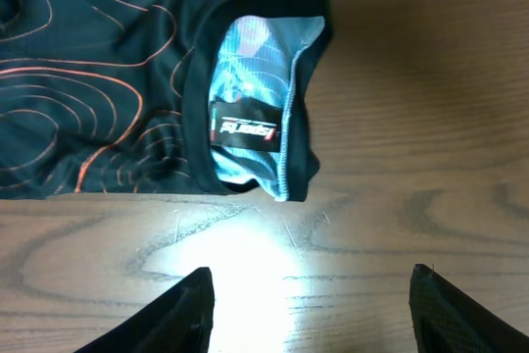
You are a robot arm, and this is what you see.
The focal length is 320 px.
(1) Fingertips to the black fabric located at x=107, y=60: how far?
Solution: around 23cm
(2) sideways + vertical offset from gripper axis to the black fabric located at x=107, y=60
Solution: left 15cm / up 5cm
